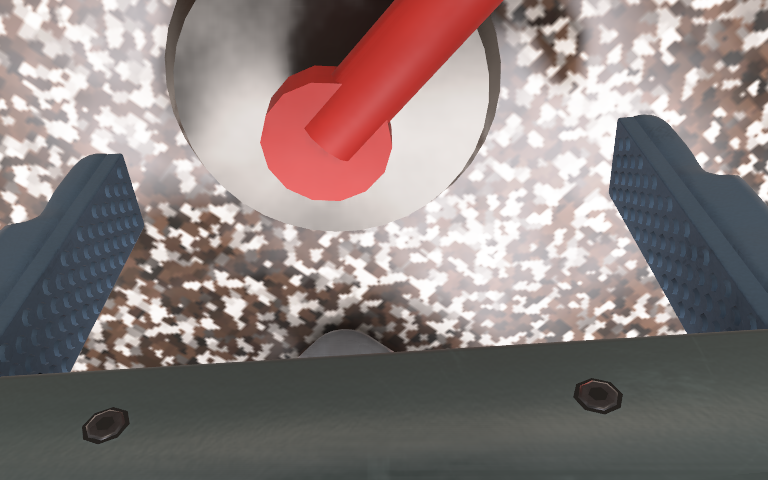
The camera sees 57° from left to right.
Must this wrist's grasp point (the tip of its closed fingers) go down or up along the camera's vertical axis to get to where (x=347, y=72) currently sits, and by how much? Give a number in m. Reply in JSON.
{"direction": "up", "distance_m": 0.018}

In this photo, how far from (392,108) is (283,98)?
22mm

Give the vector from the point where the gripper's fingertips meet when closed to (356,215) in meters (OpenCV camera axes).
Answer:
(-0.004, 0.009, 0.025)

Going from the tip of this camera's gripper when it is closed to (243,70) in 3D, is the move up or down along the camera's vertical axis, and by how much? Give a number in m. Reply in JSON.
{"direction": "up", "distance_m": 0.024}

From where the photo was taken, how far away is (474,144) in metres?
0.18

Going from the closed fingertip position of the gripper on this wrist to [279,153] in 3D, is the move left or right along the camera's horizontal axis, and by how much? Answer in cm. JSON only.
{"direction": "left", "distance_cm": 1.9}

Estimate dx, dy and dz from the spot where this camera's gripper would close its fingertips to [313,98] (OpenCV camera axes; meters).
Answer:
(-0.011, -0.013, -0.020)

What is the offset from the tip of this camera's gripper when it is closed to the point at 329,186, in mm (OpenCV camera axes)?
(-9, 4, -8)

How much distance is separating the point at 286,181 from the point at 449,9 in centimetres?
5.1

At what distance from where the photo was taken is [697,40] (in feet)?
0.59

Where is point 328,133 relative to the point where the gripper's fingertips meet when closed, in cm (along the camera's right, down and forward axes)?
(-0.8, -0.6, -1.8)

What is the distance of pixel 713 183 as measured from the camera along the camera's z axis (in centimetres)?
12.7

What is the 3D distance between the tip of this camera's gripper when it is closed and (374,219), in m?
0.03

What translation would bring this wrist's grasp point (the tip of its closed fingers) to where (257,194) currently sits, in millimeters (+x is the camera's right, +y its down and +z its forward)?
(-30, 4, 21)

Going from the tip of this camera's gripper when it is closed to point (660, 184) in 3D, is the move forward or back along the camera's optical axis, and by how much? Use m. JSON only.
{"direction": "back", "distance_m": 0.031}

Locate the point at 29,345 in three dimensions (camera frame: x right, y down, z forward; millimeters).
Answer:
(-58, 17, 115)

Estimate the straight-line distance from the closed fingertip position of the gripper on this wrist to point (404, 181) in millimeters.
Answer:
21

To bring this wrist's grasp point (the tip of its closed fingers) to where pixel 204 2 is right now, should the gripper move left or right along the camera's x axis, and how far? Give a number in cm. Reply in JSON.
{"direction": "left", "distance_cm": 3.7}

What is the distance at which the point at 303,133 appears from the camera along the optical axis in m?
0.15

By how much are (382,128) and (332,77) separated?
0.01 m
